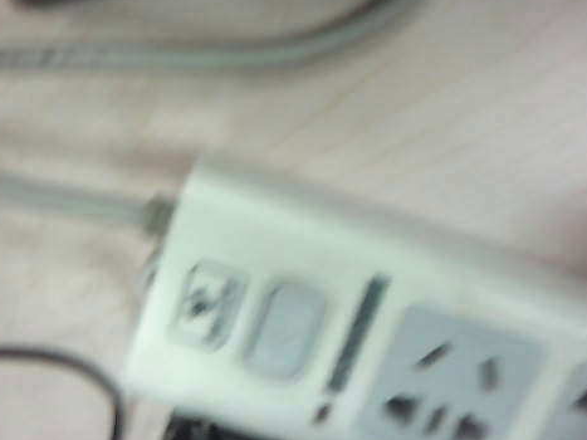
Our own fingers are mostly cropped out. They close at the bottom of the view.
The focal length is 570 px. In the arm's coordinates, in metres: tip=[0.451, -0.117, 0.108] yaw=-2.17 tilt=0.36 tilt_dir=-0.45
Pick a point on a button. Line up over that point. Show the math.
Button: at (284, 331)
Spot straight below the gripper: (222, 350)
Gap right in the image ≈ 0.014 m
Gap up in the image ≈ 0.006 m
Image right, in the arm's axes = (cos(yaw), sin(yaw)) = (cos(-2.17), sin(-2.17)) = (-0.564, -0.826)
Image up, in the arm's axes = (-sin(yaw), cos(yaw)) = (0.826, -0.564)
Move = gap right × image right + gap up × image up = 0.014 × (-0.564, -0.826) + 0.006 × (0.826, -0.564) = (-0.003, -0.015) m
New position = tip + move = (0.451, -0.117) + (-0.003, -0.015) = (0.448, -0.132) m
Length of the move = √((-0.003)² + (-0.015)²) = 0.015 m
Lined up already (within 0.02 m)? 0.015 < 0.02, so yes
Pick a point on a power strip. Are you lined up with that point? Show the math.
Power strip: at (370, 356)
Spot straight below the gripper: (222, 350)
Gap right in the image ≈ 0.034 m
Gap up in the image ≈ 0.000 m
Image right, in the arm's axes = (cos(yaw), sin(yaw)) = (cos(-2.17), sin(-2.17)) = (-0.564, -0.826)
Image up, in the arm's axes = (-sin(yaw), cos(yaw)) = (0.826, -0.564)
Move = gap right × image right + gap up × image up = 0.034 × (-0.564, -0.826) + 0.000 × (0.826, -0.564) = (-0.019, -0.028) m
New position = tip + move = (0.451, -0.117) + (-0.019, -0.028) = (0.432, -0.145) m
Length of the move = √((-0.019)² + (-0.028)²) = 0.034 m
Lined up (within 0.02 m)? 0.034 ≥ 0.02, so no
